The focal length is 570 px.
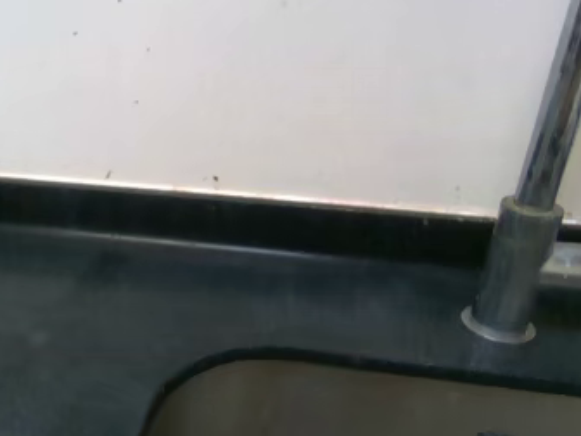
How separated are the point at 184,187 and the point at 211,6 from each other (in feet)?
0.501

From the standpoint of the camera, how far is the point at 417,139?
480 millimetres

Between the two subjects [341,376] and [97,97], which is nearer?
[341,376]

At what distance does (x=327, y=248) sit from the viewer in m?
0.502

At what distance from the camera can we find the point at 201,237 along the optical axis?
50.5cm

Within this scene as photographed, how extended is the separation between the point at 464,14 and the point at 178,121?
23.0cm

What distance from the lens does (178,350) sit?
14.51 inches

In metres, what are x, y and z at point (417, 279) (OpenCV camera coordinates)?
(0.100, 0.051, 0.482)

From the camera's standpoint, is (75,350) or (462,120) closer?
(75,350)

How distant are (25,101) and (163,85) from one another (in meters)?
0.129

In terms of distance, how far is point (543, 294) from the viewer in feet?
1.490

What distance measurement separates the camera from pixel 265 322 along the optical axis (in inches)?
16.04

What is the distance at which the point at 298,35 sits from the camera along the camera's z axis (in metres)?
0.453

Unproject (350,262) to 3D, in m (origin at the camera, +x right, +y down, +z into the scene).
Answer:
(0.048, 0.038, 0.497)

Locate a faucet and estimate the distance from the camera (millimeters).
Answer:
(540, 161), 380 millimeters

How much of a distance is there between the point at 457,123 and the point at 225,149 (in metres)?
0.185

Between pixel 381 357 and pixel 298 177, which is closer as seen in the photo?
pixel 381 357

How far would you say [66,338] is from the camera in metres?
0.367
